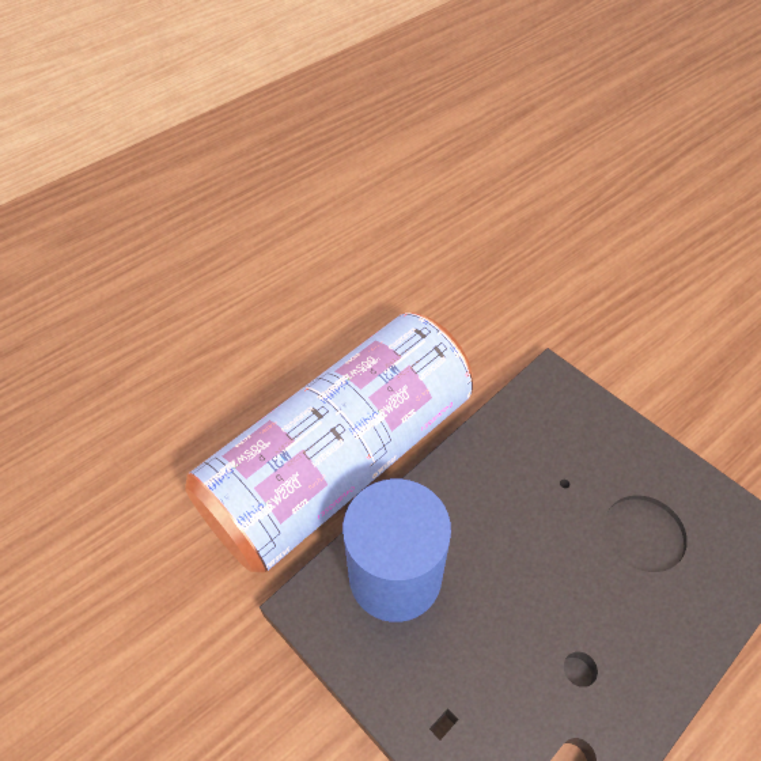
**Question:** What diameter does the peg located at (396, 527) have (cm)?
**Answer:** 3.9 centimeters.

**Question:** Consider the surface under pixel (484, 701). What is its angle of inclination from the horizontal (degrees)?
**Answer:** 0°.

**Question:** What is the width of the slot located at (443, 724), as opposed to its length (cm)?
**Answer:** 0.6 centimeters.

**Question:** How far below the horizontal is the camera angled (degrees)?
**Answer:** 56°.

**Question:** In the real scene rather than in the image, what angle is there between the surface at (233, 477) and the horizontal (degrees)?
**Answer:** 4°.

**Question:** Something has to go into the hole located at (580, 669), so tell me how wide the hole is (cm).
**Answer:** 1.3 centimeters.

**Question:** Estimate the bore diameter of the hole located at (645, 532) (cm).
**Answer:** 3.6 centimeters.

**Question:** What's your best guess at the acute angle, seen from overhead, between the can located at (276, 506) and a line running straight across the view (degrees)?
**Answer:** 44°.

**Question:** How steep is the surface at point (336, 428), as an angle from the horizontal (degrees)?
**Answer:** 21°.

